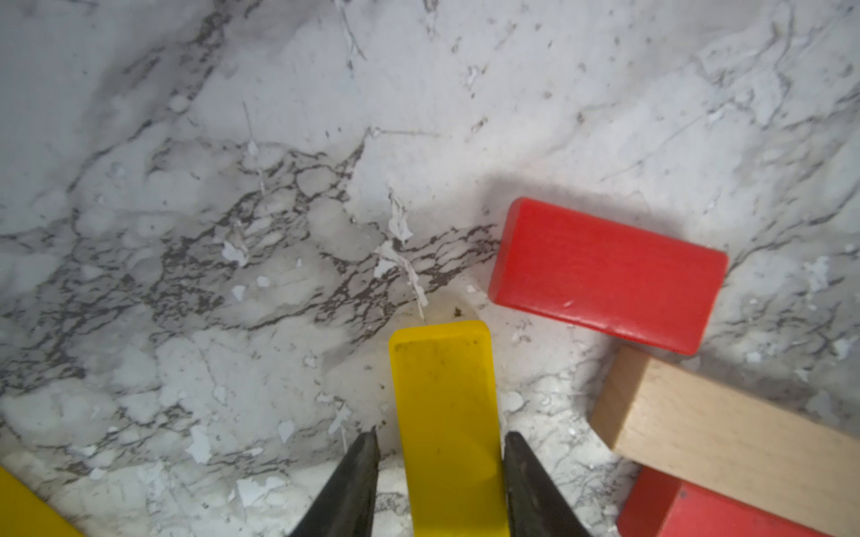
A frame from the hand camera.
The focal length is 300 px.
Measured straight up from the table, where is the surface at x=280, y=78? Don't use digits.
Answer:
Zero centimetres
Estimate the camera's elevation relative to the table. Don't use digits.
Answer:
Ten centimetres
